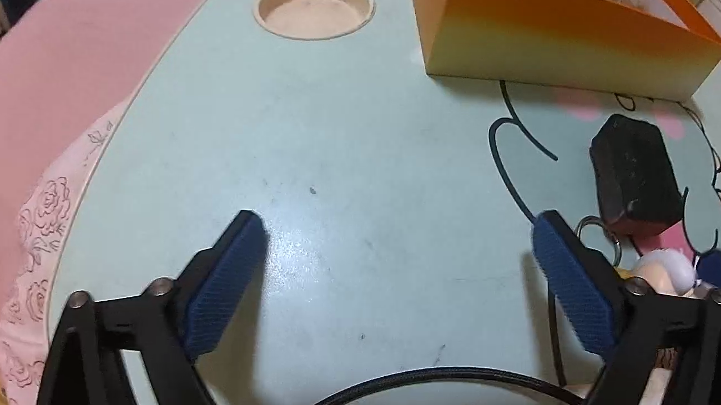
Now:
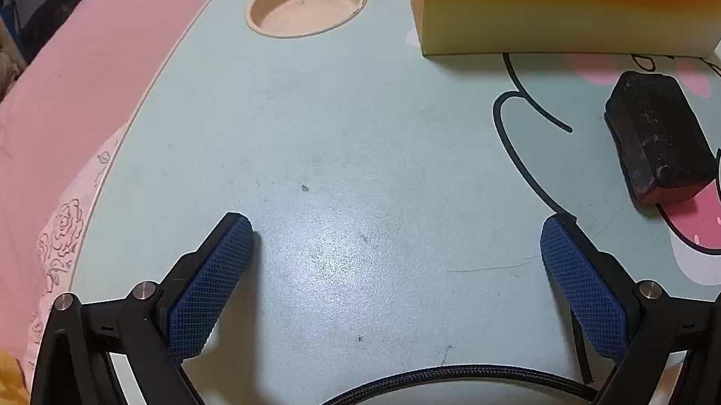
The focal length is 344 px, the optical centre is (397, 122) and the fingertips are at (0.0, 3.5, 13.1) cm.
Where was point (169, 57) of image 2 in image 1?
[172, 43]
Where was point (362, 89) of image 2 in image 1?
[368, 100]
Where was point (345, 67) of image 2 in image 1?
[352, 76]
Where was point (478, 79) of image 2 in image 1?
[476, 103]
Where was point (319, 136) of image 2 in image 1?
[326, 142]
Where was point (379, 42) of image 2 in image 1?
[385, 56]
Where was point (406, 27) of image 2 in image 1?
[411, 44]
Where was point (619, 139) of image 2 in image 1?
[598, 172]
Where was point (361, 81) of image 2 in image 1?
[367, 92]
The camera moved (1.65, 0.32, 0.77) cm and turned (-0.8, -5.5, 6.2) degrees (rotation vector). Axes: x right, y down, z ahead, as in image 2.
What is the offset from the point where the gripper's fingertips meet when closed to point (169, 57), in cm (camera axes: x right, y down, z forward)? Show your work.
Match in image 1: (172, 43)
Lens distortion: significant, but it mostly cancels in the depth
Without the rotation = (172, 43) rotated by (0.8, 5.5, -6.2) degrees = (209, 64)
Shift in x = 209 − 169 = 40 px
Pixels from centre = 209 − 397 = -188 px
Depth = (focal length × move right − pixels from centre × move ahead) ÷ shift = (344 × 1.65 − (-188) × 0.77) ÷ 40 = (567.6 − (-144.76)) ÷ 40 = 712.36 ÷ 40 = 17.8 cm
Right of the camera ≈ -14.3 cm
Down from the camera ≈ -4.0 cm
From the fingertips = (right, down, depth) − fingertips = (-14.3, -4.0, 17.8) − (0.0, 3.5, 13.1) = (-14.3, -7.5, 4.7) cm
Between the fingers? no
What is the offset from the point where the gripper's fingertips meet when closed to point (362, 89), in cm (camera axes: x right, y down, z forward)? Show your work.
Match in image 1: (368, 100)
Lens distortion: small
Without the rotation = (368, 100) rotated by (0.8, 5.5, -6.2) degrees = (399, 97)
Shift in x = 399 − 362 = 37 px
Pixels from centre = 399 − 397 = 2 px
Depth = (focal length × move right − pixels from centre × move ahead) ÷ shift = (344 × 1.65 − 2 × 0.77) ÷ 37 = (567.6 − 1.54) ÷ 37 = 566.06 ÷ 37 = 15.3 cm
Right of the camera = (x − centre x) × depth ÷ focal length = (362 − 397) × 15.3 ÷ 344 = -1.6 cm
Down from the camera = (y − centre y) × depth ÷ focal length = (89 − 122) × 15.3 ÷ 344 = -1.5 cm
From the fingertips = (right, down, depth) − fingertips = (-1.6, -1.5, 15.3) − (0.0, 3.5, 13.1) = (-1.6, -5.0, 2.2) cm
Between the fingers? no
